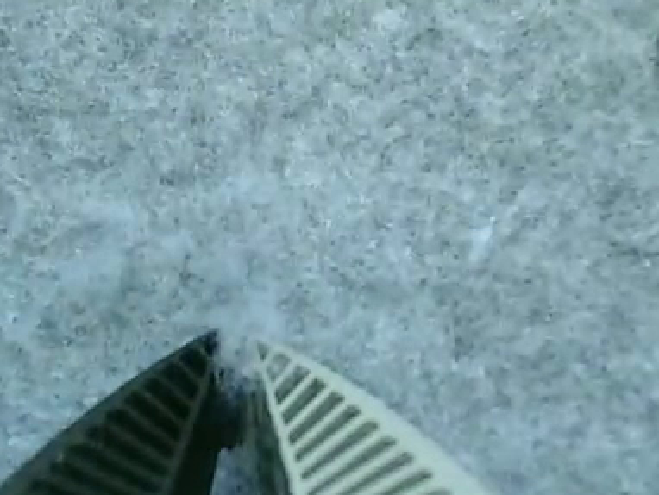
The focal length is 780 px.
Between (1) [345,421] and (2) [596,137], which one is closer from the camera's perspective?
(1) [345,421]

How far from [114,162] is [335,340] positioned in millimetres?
48

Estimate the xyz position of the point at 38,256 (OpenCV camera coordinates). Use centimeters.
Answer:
(-5.0, 0.2, 13.1)

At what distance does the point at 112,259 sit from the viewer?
5.16 inches

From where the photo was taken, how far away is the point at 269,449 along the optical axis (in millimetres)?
108

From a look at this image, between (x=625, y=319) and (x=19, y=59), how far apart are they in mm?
111

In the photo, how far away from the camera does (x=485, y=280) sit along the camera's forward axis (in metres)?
0.131

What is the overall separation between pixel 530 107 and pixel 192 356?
69 mm

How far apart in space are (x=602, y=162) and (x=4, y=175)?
101 mm

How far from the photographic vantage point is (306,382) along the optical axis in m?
0.114

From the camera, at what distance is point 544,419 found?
130 mm

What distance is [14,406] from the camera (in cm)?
13.0

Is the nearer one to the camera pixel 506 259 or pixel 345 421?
pixel 345 421

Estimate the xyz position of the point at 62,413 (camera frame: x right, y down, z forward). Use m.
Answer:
(-0.045, 0.028, 0.130)

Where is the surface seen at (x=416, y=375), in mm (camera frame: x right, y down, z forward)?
(14, 21, 130)

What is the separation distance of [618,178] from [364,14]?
50 millimetres

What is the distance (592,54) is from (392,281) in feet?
0.165

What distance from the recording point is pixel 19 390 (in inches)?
5.12

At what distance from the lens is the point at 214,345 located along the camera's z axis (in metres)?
0.128

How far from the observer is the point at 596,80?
0.435 ft

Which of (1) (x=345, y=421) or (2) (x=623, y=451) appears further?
(2) (x=623, y=451)
